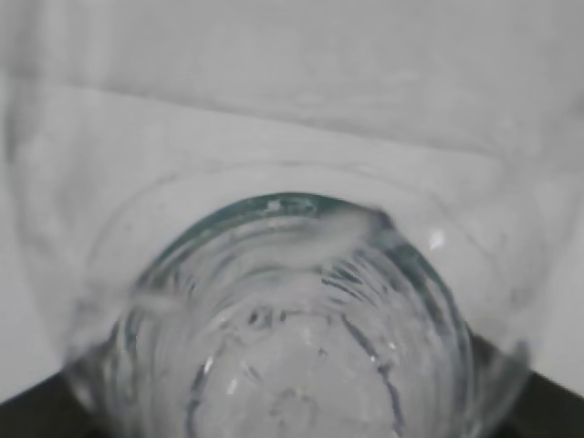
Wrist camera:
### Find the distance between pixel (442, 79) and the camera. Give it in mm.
Around 451 mm

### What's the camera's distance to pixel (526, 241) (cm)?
Around 35.0 cm

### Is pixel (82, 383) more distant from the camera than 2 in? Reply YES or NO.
YES

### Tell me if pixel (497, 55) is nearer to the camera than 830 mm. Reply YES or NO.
YES

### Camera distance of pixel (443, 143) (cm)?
Around 49.1 cm

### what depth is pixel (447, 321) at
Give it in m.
Around 0.096 m

